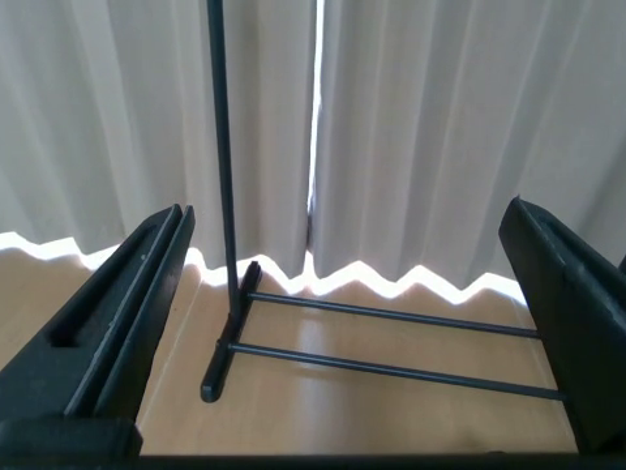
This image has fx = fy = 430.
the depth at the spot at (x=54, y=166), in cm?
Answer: roughly 99.5 centimetres
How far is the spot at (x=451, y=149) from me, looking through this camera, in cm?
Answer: roughly 89.8 centimetres
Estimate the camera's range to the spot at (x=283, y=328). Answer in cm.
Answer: roughly 100.4 centimetres
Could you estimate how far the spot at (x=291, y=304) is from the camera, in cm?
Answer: roughly 105.8 centimetres
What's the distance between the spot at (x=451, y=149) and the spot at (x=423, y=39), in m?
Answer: roughly 0.239 metres
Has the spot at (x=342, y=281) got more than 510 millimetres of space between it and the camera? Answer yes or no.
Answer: yes
